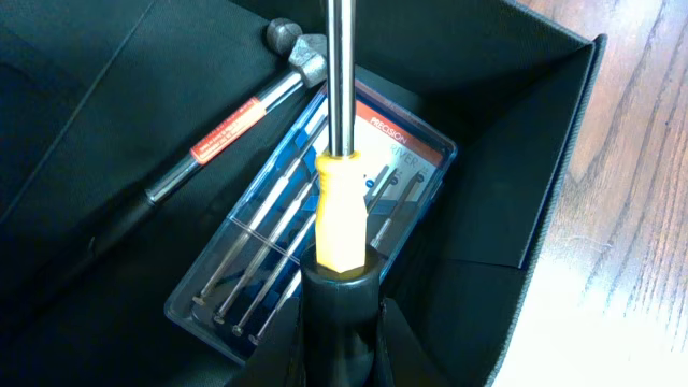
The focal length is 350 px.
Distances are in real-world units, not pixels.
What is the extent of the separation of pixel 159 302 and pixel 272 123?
9.4 centimetres

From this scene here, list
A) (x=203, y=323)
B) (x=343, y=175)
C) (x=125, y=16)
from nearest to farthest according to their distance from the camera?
(x=343, y=175)
(x=203, y=323)
(x=125, y=16)

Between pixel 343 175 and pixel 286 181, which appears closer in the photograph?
pixel 343 175

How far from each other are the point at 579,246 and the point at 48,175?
25.8 cm

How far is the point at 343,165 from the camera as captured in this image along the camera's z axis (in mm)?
72

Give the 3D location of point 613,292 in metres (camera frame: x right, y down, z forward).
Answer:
(0.140, 0.052, 0.181)

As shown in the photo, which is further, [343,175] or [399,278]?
[399,278]

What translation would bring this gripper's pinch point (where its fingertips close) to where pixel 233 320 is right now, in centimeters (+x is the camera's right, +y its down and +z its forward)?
(-4.7, 2.0, 5.2)

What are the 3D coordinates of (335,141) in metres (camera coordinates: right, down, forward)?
(-0.002, -0.011, 0.071)

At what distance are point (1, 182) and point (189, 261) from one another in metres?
0.085

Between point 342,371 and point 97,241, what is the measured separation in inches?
4.81

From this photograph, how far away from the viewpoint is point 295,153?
0.164 metres

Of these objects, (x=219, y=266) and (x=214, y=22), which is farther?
(x=214, y=22)

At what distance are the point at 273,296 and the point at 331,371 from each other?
0.079 meters

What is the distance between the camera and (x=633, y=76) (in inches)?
8.14

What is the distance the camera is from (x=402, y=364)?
61 mm

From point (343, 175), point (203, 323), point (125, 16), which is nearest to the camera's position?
point (343, 175)

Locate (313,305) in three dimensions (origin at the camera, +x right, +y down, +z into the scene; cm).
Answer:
(-0.7, 2.5, 7.7)

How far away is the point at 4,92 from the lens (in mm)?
154

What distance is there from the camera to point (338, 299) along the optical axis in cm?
7.5

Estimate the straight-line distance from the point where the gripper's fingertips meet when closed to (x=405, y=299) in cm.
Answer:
7.1

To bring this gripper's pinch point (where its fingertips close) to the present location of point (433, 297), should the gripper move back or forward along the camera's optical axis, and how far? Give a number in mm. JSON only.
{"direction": "forward", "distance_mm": 49}

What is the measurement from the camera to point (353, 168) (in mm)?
72

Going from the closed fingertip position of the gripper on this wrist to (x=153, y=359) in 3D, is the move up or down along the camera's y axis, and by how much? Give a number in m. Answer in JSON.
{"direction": "down", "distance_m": 0.035}

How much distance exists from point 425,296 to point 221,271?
89 mm

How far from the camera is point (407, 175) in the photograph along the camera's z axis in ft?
0.553

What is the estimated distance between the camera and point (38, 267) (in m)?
0.145
